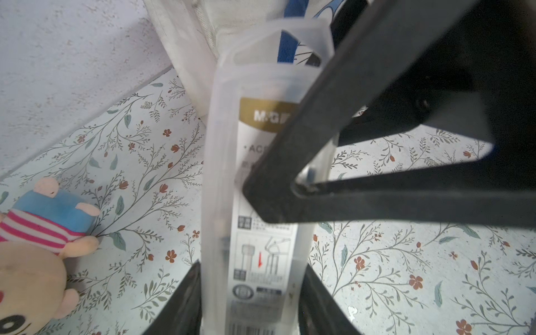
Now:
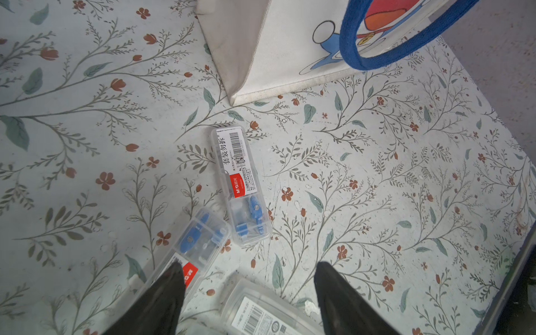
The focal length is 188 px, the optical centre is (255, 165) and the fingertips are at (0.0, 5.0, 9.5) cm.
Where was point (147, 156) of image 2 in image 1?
[191, 230]
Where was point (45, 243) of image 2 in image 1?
[147, 307]
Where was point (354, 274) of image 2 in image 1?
[377, 281]
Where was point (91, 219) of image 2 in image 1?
[168, 285]
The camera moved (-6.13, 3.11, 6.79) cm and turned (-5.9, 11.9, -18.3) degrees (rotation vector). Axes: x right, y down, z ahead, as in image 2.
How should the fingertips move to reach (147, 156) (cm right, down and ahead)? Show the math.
Same point in image 1: (191, 230)
Lens distortion: small, but non-square pixels can throw off triangulation
Depth by eye ≈ 20.2 cm
Right of the camera = (x − centre x) × depth ÷ focal length = (147 − 255) × 20.2 ÷ 188 = -11.6 cm
Down from the camera = (y − centre y) × depth ÷ focal length = (156 − 165) × 20.2 ÷ 188 = -1.0 cm
Offset = (right, down, depth) − fingertips = (-11.6, -1.0, 20.2) − (0.0, 5.0, 9.5) = (-11.6, -6.0, 10.7) cm
Would the fingertips close on that exact spot? no
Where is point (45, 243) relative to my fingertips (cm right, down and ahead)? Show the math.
Same point in image 1: (147, 307)
Lens distortion: small
Corrected for the turn = (147, 307) rotated by (5.9, -11.9, 18.3) degrees = (54, 250)
Shift in x = 54 − 45 = 9 px, too small to triangulate
Depth by eye ≈ 16.3 cm
Right of the camera ≈ -18.2 cm
Down from the camera ≈ 6.4 cm
Offset = (right, down, depth) − fingertips = (-18.2, 6.4, 16.3) − (0.0, 5.0, 9.5) = (-18.2, 1.4, 6.8) cm
Would the fingertips close on that exact spot? no
